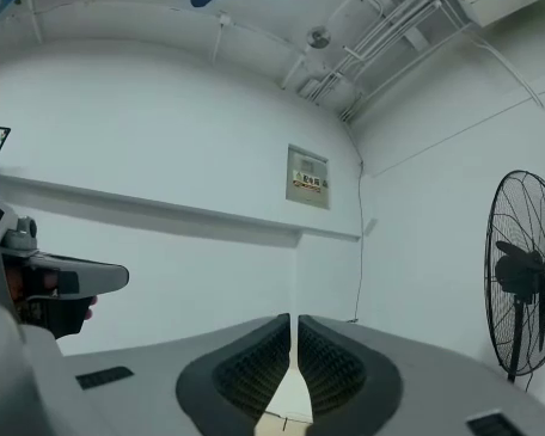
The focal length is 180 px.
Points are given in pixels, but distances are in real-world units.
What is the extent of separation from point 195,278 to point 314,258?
3.060 ft

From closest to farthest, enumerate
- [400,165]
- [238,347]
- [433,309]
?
[238,347]
[433,309]
[400,165]

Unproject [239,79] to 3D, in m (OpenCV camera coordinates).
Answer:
(-0.363, -1.389, 1.566)

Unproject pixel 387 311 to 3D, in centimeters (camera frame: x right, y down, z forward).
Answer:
(102.2, 84.9, 130.5)

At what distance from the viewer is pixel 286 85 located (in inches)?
70.30

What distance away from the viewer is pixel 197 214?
124.7cm

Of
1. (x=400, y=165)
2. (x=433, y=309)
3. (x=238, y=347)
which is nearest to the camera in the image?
(x=238, y=347)

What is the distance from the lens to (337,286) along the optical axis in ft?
4.809

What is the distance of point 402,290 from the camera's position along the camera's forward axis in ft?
4.041

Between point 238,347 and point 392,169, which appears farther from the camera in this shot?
point 392,169

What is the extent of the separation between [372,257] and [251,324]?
1.840 m

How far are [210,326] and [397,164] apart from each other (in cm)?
213.1

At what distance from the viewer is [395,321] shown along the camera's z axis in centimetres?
121.3

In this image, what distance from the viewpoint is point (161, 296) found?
1017 millimetres

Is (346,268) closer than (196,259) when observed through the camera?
No

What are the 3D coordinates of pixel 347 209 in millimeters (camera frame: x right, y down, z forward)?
(738, -86, 1682)

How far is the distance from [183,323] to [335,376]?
50.87 inches

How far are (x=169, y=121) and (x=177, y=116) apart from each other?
0.256ft

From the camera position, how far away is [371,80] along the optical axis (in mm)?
1685

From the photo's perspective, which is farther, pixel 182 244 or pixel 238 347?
pixel 182 244

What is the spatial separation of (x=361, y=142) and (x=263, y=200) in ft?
5.143

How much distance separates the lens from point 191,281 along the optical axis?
44.10 inches

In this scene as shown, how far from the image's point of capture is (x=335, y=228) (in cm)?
155.2
